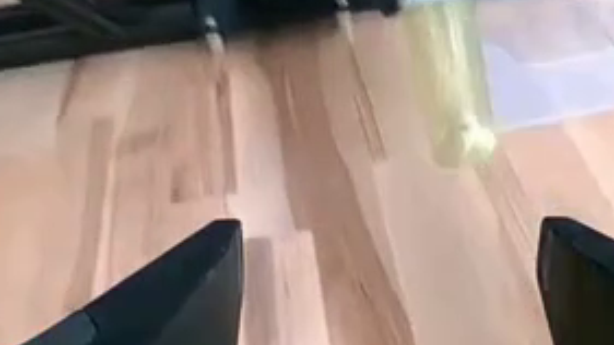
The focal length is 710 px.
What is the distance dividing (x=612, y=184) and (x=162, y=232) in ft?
0.908

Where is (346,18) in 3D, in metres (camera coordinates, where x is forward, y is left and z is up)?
(0.575, -0.033, 0.127)

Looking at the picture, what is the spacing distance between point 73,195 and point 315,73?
194 millimetres

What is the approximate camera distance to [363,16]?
0.576 meters

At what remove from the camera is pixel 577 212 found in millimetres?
413

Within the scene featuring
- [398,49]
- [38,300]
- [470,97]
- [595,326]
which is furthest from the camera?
[398,49]

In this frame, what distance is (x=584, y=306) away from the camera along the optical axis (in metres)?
0.089

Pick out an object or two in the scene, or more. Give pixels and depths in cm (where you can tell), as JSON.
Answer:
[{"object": "clear plastic bin", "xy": [606, 16]}, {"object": "held bottle", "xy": [446, 60], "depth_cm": 22.1}]

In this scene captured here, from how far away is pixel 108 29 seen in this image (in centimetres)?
56.8

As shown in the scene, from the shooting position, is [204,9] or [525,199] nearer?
[525,199]

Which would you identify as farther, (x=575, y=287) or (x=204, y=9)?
(x=204, y=9)

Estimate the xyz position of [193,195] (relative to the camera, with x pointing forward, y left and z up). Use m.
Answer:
(0.461, 0.073, -0.014)

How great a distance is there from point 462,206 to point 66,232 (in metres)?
0.246

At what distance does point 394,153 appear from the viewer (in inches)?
18.33

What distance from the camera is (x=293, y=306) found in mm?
395

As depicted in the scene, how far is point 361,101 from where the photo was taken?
504 mm

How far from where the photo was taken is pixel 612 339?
0.270ft

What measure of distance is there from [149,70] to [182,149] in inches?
4.01
